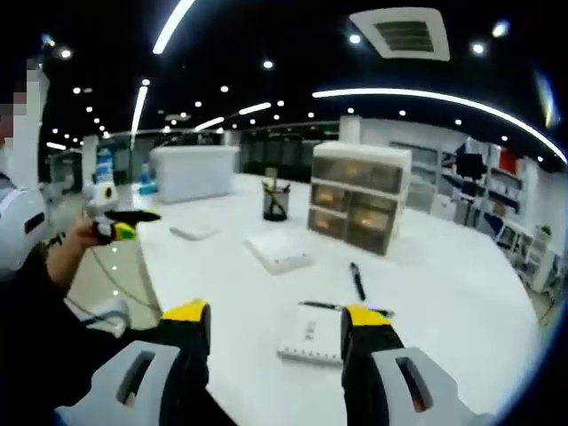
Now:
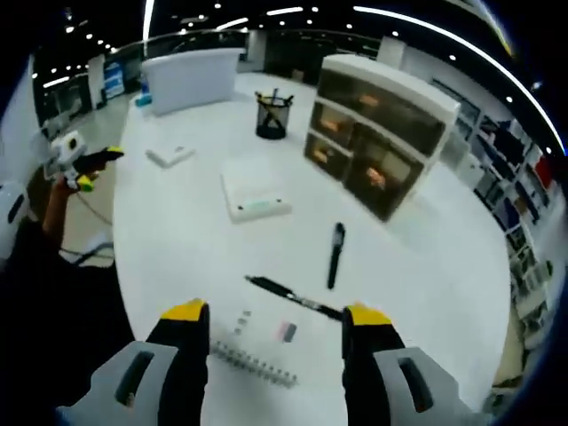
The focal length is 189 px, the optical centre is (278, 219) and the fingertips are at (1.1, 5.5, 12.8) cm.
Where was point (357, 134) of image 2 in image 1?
[346, 199]
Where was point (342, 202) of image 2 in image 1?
[348, 251]
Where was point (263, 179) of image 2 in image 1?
[285, 244]
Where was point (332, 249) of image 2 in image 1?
[353, 278]
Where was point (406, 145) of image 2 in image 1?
[381, 194]
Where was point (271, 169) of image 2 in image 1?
[288, 237]
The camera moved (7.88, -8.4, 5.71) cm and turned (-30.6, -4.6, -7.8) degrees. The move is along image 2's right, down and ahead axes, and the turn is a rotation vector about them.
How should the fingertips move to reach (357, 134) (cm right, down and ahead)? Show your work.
Same point in image 1: (346, 199)
Lens distortion: too large to triangulate
Estimated depth ≈ 26.0 cm
Right of the camera ≈ 12.5 cm
Down from the camera ≈ -13.5 cm
Offset = (right, down, depth) - fingertips = (12.5, -13.5, 26.0) - (1.1, 5.5, 12.8) = (11.4, -19.0, 13.2) cm
Between the fingers? no
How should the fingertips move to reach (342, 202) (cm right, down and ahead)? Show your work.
Same point in image 1: (348, 251)
Lens distortion: too large to triangulate
Estimated depth ≈ 31.7 cm
Right of the camera ≈ 11.2 cm
Down from the camera ≈ -2.9 cm
Offset = (right, down, depth) - fingertips = (11.2, -2.9, 31.7) - (1.1, 5.5, 12.8) = (10.1, -8.4, 18.9) cm
Between the fingers? no
